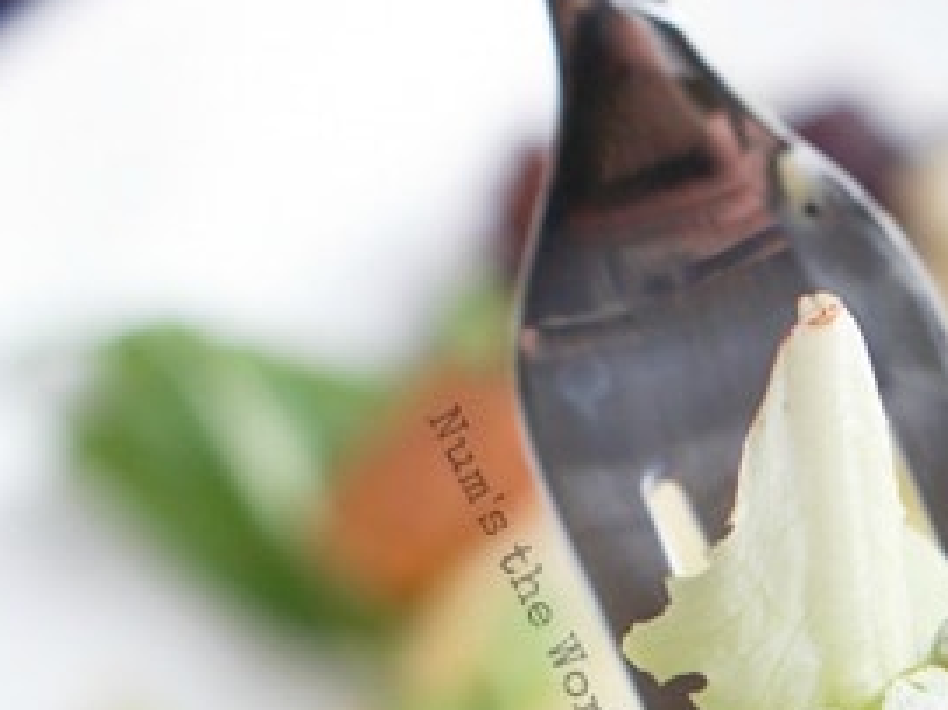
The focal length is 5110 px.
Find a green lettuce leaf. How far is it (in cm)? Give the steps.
Pixel: (225, 463)
Edges: (110, 341), (376, 624)
Span in pixels = √((376 − 110)² + (624 − 341)²) = 388 px
Actual span ≈ 3.4 cm
Depth = focal length × actual span / span in pixels = 5110 × 3.4 / 388 = 44.8 cm
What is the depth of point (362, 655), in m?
0.454
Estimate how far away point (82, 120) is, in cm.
45.0
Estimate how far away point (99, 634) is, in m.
0.450
